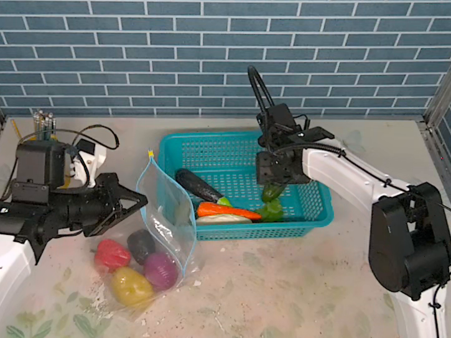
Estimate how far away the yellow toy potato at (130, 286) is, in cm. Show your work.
Real span ≈ 8.7 cm
Opposite edges: (114, 270), (146, 302)
Span in the image = sqrt((146 - 114)^2 + (302 - 270)^2) = 45 px
Focal length ≈ 460 px
Distance from the camera = focal length * real span / span in the image = 460 * 8.7 / 45 = 88.9 cm
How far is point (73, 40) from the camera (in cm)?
108.7
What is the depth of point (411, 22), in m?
1.05
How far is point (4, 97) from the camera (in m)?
1.23
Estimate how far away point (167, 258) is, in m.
0.84
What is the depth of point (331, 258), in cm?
97.7
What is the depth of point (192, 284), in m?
0.93
